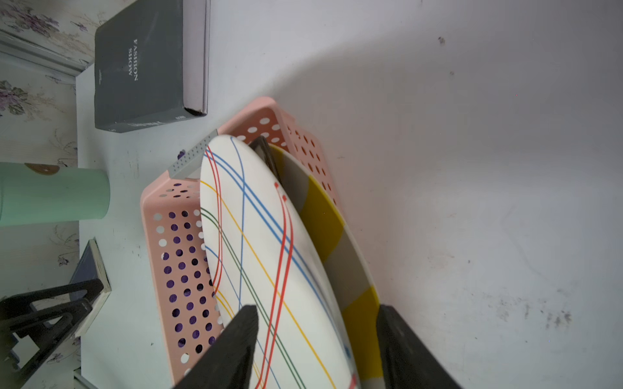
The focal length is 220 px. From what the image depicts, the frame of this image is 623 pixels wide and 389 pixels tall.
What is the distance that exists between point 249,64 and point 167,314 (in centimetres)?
29.5

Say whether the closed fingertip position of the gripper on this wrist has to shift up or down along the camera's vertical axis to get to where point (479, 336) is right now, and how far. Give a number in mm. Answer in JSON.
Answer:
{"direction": "down", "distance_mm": 56}

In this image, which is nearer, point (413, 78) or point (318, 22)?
point (413, 78)

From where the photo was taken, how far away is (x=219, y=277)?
19.6 cm

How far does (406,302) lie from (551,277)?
10.2 cm

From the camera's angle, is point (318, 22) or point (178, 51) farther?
point (178, 51)

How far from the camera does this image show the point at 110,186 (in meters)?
0.477

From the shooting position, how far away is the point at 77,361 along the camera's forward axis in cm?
56.7

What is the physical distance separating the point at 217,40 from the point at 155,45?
92mm

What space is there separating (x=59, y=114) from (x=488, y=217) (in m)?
0.927

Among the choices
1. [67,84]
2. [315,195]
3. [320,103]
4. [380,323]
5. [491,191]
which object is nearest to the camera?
[380,323]

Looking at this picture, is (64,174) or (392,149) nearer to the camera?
(392,149)

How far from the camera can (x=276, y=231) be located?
0.119m

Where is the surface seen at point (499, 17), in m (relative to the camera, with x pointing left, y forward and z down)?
(-0.144, 0.168, -0.127)

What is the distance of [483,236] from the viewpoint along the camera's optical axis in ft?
0.564

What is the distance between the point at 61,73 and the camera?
56.7 centimetres

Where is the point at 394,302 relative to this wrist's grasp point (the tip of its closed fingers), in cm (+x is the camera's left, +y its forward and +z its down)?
(-7.4, 10.8, 4.4)

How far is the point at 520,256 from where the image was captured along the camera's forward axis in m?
0.161

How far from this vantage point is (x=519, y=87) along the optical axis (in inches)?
6.41

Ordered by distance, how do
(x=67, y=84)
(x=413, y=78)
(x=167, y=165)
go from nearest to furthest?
1. (x=413, y=78)
2. (x=167, y=165)
3. (x=67, y=84)

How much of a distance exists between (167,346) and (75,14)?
635 mm

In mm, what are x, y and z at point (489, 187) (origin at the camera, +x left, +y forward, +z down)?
(-137, 170, -4)

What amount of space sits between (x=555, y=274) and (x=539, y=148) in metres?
0.084

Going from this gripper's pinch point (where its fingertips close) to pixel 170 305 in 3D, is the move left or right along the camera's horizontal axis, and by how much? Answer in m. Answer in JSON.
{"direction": "left", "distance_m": 0.158}

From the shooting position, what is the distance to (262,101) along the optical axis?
173mm

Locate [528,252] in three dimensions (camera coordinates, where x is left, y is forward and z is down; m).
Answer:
(-0.157, 0.159, 0.041)

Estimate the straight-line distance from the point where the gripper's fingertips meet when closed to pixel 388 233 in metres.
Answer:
0.131
